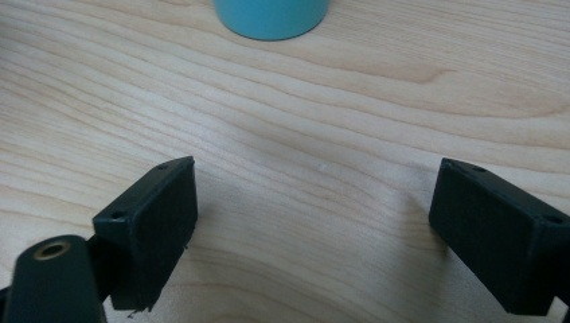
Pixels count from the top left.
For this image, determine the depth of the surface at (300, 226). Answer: The depth at the surface at (300, 226) is 0.101 m.
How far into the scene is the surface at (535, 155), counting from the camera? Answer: The depth of the surface at (535, 155) is 0.112 m.
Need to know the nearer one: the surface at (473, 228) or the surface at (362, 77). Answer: Looking at the surface at (473, 228) and the surface at (362, 77), the camera sits closer to the surface at (473, 228).
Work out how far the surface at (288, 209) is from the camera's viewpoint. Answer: From the viewpoint of this photo, the surface at (288, 209) is 0.104 m away.
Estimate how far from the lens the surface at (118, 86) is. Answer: The surface at (118, 86) lies at roughly 0.131 m from the camera.
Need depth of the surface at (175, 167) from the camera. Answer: The camera sees the surface at (175, 167) at a depth of 0.078 m.
